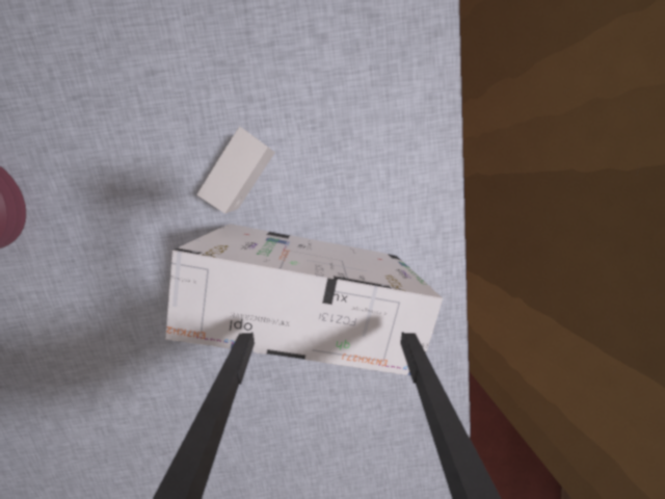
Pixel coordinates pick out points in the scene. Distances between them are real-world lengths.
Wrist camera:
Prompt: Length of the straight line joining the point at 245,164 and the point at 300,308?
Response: 122 millimeters

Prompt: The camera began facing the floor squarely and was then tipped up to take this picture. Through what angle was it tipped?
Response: 14°

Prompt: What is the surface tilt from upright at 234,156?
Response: 90°

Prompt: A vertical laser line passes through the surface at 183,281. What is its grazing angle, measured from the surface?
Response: 90°

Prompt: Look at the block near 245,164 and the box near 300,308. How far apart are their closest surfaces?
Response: 15 millimeters

